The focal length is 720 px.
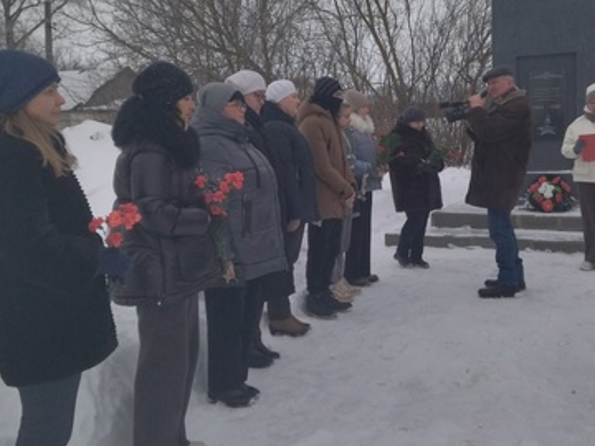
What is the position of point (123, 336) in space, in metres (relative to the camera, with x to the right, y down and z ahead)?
(-0.91, 0.58, 3.87)

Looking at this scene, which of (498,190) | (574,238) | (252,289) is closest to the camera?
(252,289)

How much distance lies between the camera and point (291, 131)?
4.76m

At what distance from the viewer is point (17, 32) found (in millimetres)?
27413

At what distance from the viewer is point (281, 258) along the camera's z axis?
13.0 feet

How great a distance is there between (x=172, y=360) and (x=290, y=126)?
7.12 ft

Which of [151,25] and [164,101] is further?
[151,25]

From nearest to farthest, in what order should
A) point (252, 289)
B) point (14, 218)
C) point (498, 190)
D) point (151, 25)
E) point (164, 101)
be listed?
1. point (14, 218)
2. point (164, 101)
3. point (252, 289)
4. point (498, 190)
5. point (151, 25)

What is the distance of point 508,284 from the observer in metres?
5.88

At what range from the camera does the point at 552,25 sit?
8.37m

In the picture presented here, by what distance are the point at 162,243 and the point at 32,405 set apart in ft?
2.80

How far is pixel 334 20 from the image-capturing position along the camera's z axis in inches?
554

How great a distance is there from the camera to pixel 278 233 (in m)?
3.96

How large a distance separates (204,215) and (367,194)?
368 cm

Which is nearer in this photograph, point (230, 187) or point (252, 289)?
point (230, 187)

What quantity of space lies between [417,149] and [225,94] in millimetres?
3371

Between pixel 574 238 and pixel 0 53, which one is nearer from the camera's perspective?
pixel 0 53

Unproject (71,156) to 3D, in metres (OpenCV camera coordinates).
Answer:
(-0.78, -0.23, 2.53)

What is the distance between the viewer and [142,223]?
2969 mm

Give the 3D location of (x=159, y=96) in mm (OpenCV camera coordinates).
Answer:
(-577, -530, 3025)

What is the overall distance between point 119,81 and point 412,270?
1275 centimetres

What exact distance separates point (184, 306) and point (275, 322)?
2.10 m

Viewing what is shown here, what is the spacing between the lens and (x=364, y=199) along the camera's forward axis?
21.1 feet
